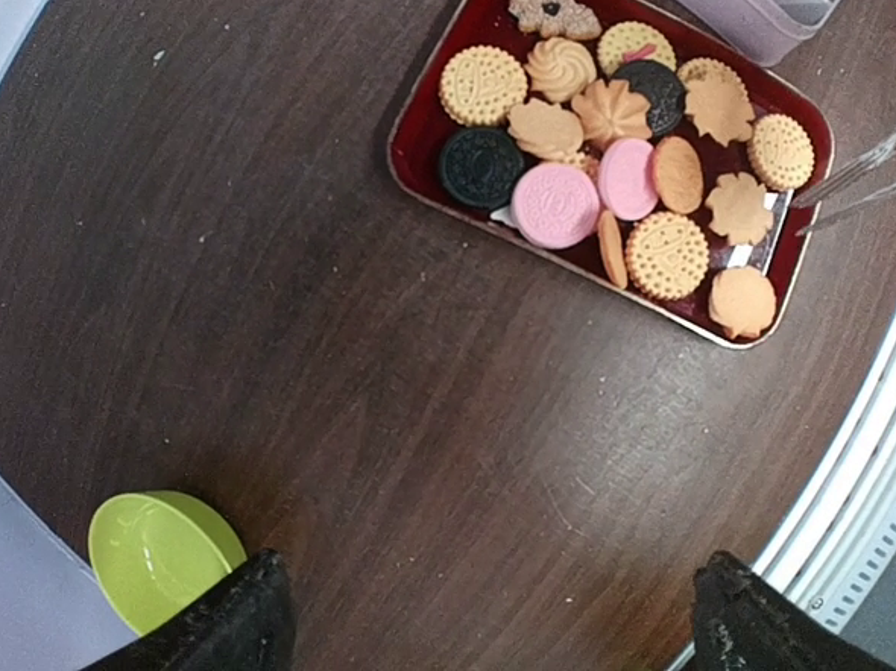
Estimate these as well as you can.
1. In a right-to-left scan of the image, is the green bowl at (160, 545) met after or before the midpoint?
After
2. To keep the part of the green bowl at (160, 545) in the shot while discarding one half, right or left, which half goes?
Right
